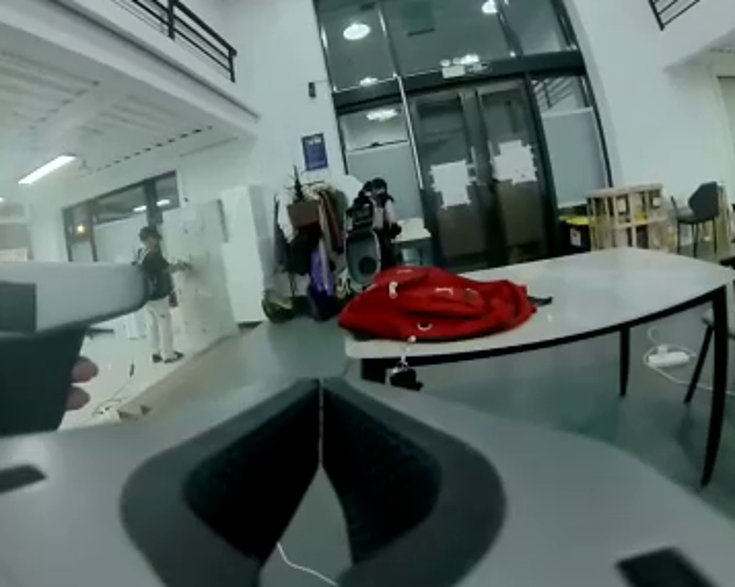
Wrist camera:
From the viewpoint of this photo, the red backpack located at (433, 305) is 79 cm away.
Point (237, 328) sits 374 cm from the camera.
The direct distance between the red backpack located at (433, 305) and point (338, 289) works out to 276 cm.
